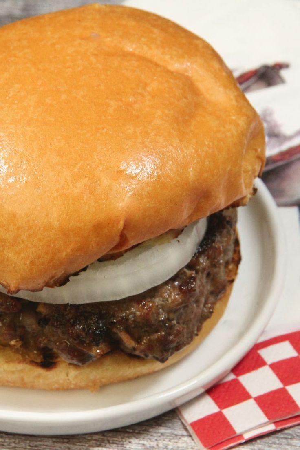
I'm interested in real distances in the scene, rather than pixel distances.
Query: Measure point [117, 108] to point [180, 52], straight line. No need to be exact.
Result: Around 5 cm, point to point.
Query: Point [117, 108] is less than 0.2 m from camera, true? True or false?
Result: False.
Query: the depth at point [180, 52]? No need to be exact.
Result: Maybe 31 cm.
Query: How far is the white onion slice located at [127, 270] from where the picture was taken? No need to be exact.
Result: Its depth is about 29 cm.
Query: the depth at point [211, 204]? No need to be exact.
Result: Approximately 28 cm.
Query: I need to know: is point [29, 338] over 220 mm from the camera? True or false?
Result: True.
